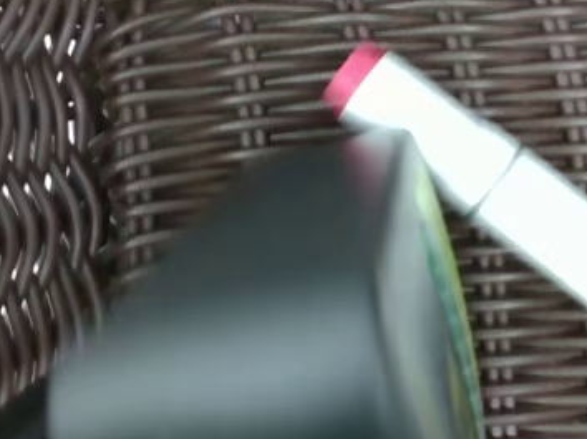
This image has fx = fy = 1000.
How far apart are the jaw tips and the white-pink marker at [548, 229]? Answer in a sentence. The gap from the gripper tips to the white-pink marker at [548, 229] is around 8.0 cm.
